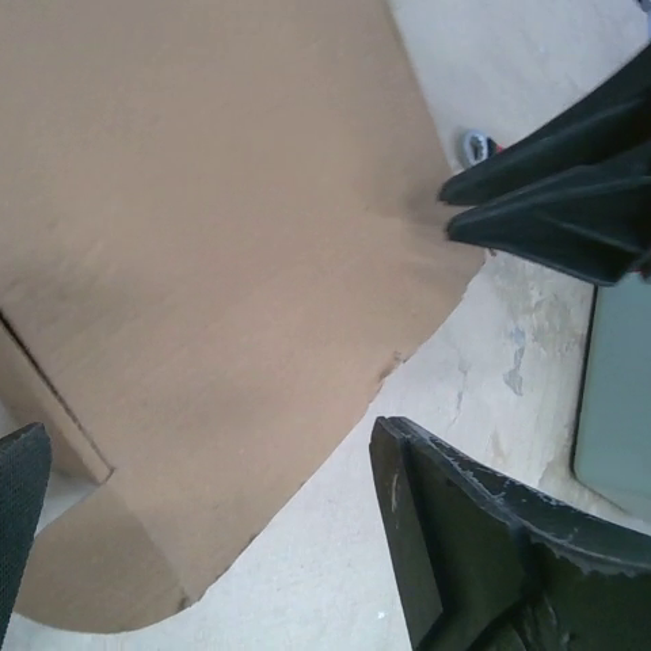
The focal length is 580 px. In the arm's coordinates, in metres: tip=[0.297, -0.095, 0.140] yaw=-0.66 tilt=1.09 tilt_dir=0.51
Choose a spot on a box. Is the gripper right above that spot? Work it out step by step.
Box: pixel (143, 172)
Going straight down, the gripper lands at: (111, 418)
Offset right in the picture ~ 0.008 m
Offset up in the picture ~ 0.088 m
Picture right, in the arm's axes = (cos(yaw), sin(yaw)) = (cos(-0.66), sin(-0.66)) = (0.790, -0.613)
Picture up, in the arm's axes = (-sin(yaw), cos(yaw)) = (0.613, 0.790)
Move = offset right * picture right + offset up * picture up = 0.008 * (0.790, -0.613) + 0.088 * (0.613, 0.790) = (0.060, 0.065) m
Goal = tip + move = (0.297, -0.095) + (0.060, 0.065) = (0.357, -0.030) m
Length of the move = sqrt(0.060**2 + 0.065**2) = 0.088 m
Lined up (within 0.02 m)? 0.088 >= 0.02, so no
